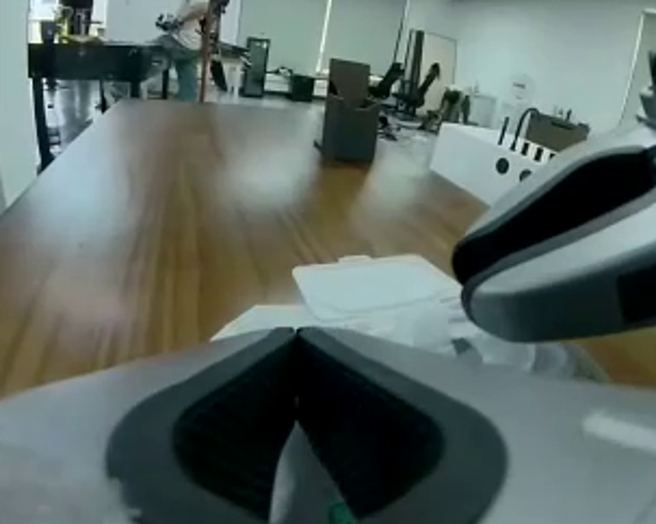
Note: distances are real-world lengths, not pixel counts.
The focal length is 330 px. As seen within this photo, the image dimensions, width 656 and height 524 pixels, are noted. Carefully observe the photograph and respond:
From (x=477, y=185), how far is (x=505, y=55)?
153.59 inches

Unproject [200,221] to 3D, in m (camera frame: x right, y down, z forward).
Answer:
(-0.119, -0.034, 0.293)

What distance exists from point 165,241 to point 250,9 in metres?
5.522

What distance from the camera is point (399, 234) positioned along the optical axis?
346mm

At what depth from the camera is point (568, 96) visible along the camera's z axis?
3717 millimetres

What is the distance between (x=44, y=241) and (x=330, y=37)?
5540 mm

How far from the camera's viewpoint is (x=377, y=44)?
4665 mm

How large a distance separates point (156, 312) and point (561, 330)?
0.208 m

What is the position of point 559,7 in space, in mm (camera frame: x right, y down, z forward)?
(3546, -3325, 3324)

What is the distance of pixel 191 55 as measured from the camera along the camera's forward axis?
79.92 inches

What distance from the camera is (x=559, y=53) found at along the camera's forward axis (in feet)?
11.792

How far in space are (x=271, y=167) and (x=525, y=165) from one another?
6.124 ft

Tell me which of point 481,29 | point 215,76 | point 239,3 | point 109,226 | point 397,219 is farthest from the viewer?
point 481,29

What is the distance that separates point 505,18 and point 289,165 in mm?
5916

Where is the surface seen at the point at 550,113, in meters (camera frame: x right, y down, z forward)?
(3.309, -1.910, 4.006)

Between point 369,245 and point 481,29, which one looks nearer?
point 369,245

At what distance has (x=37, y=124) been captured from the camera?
3.145ft

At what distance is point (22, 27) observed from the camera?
49.2 cm

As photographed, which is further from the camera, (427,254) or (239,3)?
(239,3)

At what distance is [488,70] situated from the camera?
4587 mm

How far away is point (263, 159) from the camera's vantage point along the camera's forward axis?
0.458m

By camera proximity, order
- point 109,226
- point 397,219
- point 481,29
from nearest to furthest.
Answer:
point 109,226, point 397,219, point 481,29

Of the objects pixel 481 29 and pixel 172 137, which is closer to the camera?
pixel 172 137
